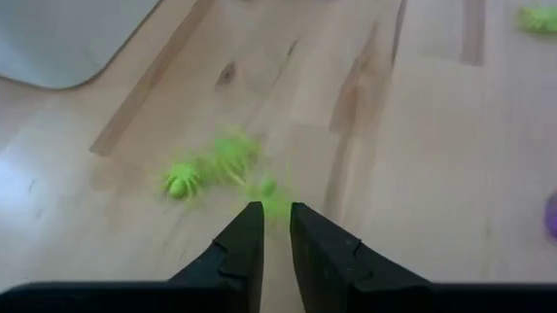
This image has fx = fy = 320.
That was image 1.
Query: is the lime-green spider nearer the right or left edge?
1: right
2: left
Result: 2
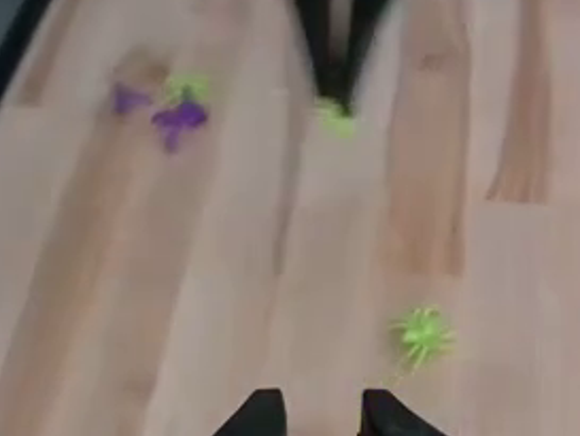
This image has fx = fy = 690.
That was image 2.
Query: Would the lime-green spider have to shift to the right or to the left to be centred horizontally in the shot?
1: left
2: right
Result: 1
